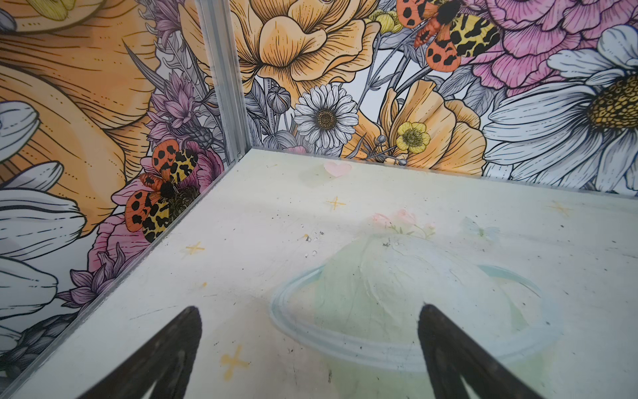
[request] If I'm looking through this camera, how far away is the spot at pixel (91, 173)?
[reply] 25.1 cm.
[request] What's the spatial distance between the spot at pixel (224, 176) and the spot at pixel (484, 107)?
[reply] 44.7 cm.
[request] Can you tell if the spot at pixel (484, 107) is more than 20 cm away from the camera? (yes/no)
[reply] Yes.
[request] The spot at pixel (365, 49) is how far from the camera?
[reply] 36.6 cm.
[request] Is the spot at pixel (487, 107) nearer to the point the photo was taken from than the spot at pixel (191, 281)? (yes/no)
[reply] No.
